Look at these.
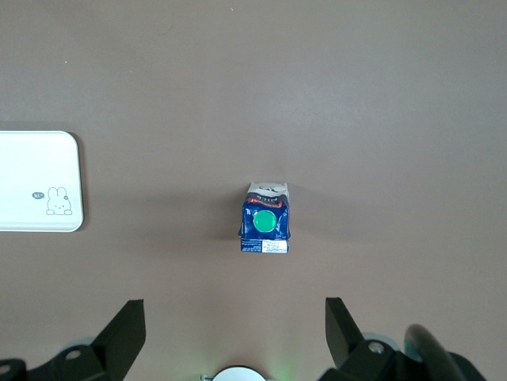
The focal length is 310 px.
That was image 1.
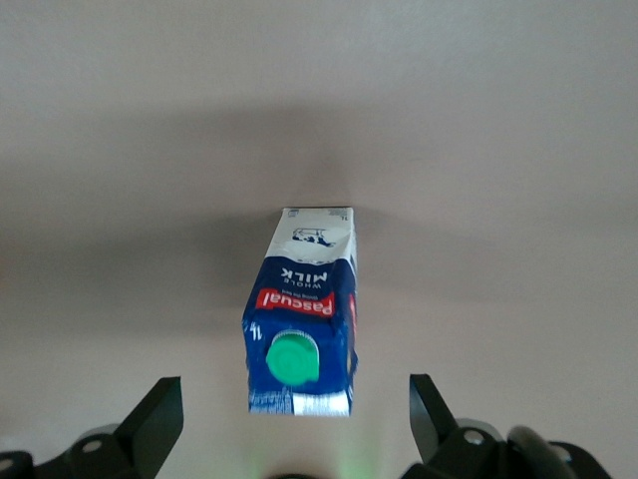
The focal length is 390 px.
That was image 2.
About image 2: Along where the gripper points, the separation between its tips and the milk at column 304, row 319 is 0.089 meters.
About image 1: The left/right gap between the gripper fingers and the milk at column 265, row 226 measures 0.029 meters to the right.
